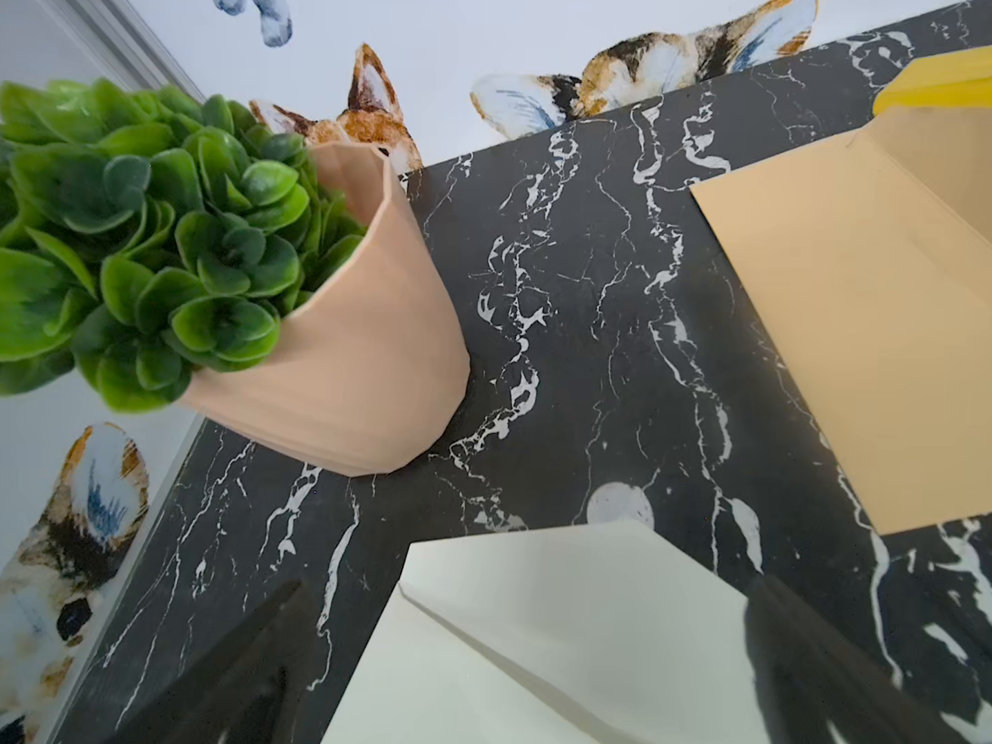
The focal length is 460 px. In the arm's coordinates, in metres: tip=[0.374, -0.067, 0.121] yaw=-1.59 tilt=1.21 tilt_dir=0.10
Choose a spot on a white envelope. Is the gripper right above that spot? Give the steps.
White envelope: at (564, 662)
Where the gripper would land: (612, 677)
Gap right in the image: about -0.017 m
Gap up in the image: about 0.006 m
Image right, in the arm's axes = (cos(yaw), sin(yaw)) = (cos(-1.59), sin(-1.59)) = (-0.019, -1.000)
Image up, in the arm's axes = (-sin(yaw), cos(yaw)) = (1.000, -0.019)
Move = gap right * image right + gap up * image up = -0.017 * (-0.019, -1.000) + 0.006 * (1.000, -0.019) = (0.006, 0.017) m
Target = tip + move = (0.374, -0.067) + (0.006, 0.017) = (0.380, -0.050) m
Distance to move = sqrt(0.006^2 + 0.017^2) = 0.018 m
Lined up (within 0.02 m)? 0.018 < 0.02, so yes
